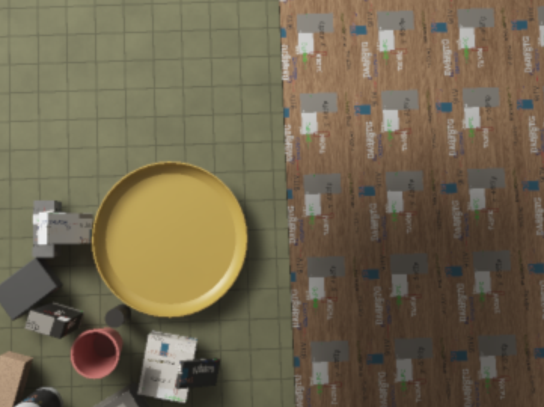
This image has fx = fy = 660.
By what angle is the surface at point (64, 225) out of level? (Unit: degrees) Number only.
48

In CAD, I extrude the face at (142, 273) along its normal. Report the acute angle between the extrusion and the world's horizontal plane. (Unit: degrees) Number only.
90

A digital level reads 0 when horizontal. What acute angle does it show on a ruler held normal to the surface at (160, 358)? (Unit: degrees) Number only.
90

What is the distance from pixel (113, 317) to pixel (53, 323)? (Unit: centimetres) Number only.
9

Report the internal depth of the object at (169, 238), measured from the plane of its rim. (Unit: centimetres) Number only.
2

